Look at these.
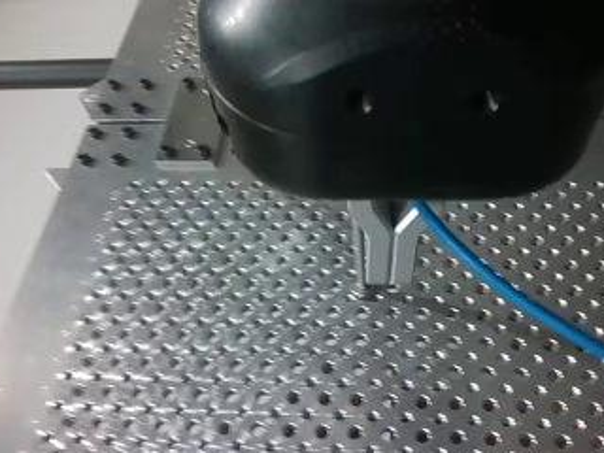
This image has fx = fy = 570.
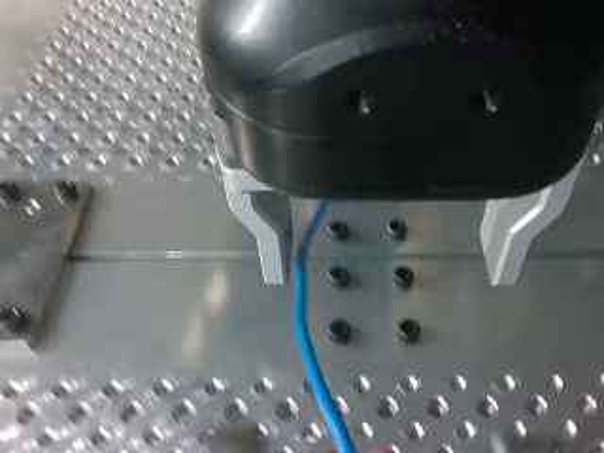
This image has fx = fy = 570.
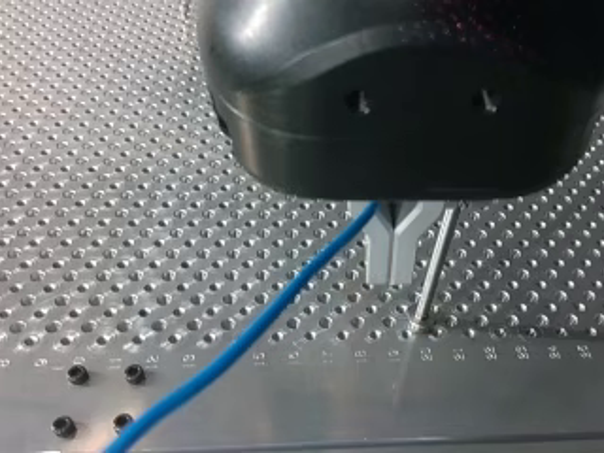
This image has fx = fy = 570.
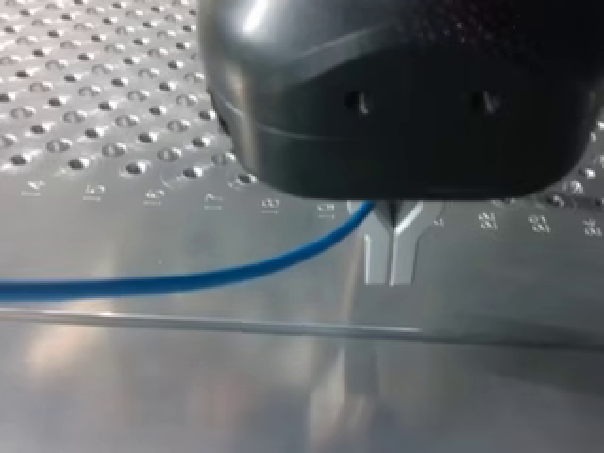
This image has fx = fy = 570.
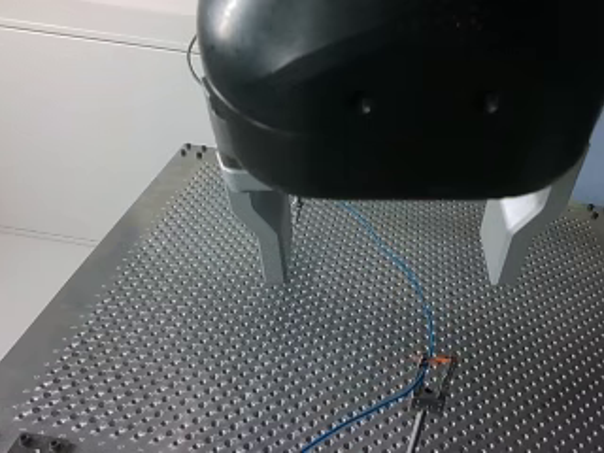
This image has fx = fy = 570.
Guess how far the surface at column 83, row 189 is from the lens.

186.0 cm

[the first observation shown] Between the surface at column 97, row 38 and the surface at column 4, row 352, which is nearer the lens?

the surface at column 4, row 352

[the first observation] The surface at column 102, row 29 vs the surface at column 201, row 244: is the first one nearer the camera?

no

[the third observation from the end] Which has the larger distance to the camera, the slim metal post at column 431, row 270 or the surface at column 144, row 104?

the surface at column 144, row 104

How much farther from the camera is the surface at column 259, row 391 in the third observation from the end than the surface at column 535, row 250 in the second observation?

4.2 cm

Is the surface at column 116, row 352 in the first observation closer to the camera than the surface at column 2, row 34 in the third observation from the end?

yes

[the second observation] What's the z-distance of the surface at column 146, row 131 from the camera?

35.0 cm

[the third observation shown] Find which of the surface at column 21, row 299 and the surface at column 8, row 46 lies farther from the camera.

the surface at column 8, row 46

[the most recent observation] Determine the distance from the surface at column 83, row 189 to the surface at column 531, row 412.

157.9 cm

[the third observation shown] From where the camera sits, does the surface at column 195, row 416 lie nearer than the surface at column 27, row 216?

yes

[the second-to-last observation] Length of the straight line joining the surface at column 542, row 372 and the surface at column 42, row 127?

20.0 cm

